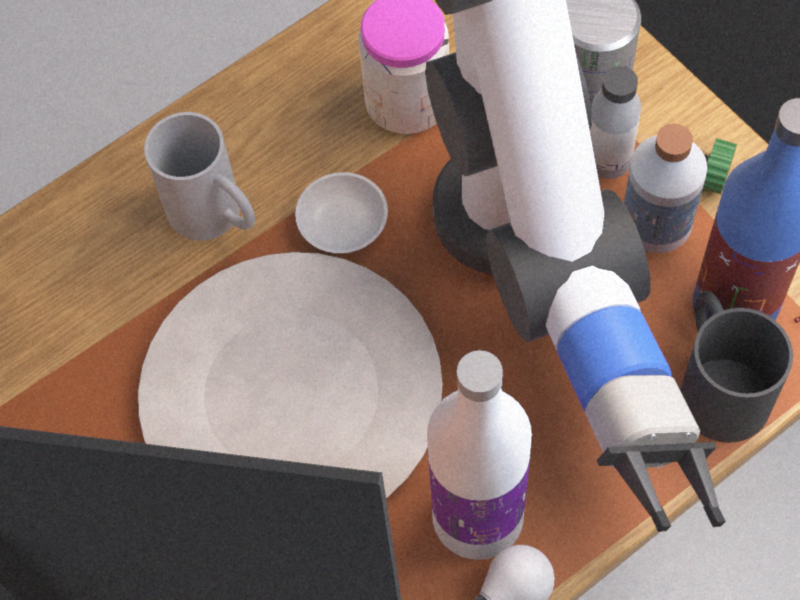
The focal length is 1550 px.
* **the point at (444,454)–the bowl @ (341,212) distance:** 38 cm
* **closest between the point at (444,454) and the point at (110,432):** The point at (444,454)
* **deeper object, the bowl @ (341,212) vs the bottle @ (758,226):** The bowl
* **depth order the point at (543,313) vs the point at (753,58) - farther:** The point at (753,58)
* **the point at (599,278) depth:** 123 cm
